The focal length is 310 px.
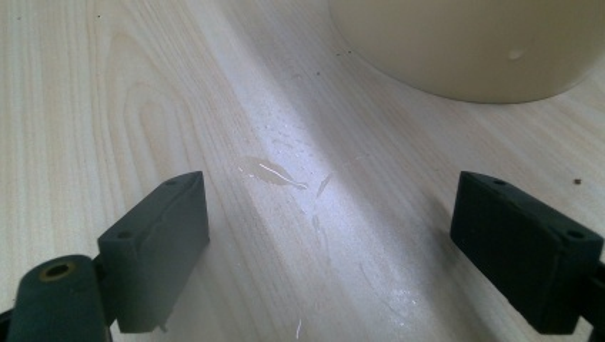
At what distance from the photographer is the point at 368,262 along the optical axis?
9.8cm

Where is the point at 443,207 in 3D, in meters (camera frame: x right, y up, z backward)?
(0.049, -0.013, -0.107)

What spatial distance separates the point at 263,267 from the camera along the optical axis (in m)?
0.098

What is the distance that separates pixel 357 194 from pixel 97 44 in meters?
0.141

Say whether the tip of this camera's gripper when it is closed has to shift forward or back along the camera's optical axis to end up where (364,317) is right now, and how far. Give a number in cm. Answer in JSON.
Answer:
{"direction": "back", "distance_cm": 2.2}

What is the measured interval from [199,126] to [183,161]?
0.055 ft

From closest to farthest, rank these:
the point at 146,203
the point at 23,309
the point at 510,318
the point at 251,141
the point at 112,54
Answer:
the point at 23,309 → the point at 146,203 → the point at 510,318 → the point at 251,141 → the point at 112,54

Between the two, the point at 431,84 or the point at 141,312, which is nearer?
the point at 141,312

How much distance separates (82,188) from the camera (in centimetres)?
11.1

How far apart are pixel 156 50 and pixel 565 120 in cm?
18.0

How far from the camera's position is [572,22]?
0.099 meters

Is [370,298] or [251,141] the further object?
[251,141]

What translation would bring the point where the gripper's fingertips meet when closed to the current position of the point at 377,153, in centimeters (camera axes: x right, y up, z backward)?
(2.0, 1.3, -0.5)

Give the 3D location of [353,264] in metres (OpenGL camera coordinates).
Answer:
(0.016, -0.030, -0.098)

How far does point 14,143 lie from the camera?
121 mm

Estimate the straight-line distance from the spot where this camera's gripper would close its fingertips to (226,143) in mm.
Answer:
43

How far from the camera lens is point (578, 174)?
0.370 ft

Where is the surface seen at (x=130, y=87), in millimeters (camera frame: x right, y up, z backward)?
(-75, 36, -134)

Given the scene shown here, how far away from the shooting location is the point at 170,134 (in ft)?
0.401

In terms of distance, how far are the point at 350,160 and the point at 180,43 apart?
0.100 metres

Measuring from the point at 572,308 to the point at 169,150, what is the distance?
125mm

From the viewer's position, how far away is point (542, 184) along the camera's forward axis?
0.111 meters

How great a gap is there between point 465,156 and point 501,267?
2.14 inches

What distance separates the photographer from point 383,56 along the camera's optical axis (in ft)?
0.440

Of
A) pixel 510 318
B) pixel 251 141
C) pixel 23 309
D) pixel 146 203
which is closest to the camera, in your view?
pixel 23 309

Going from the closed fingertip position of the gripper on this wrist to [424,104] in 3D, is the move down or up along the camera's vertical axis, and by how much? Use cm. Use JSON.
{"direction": "up", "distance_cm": 3.4}

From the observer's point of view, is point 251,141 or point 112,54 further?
point 112,54
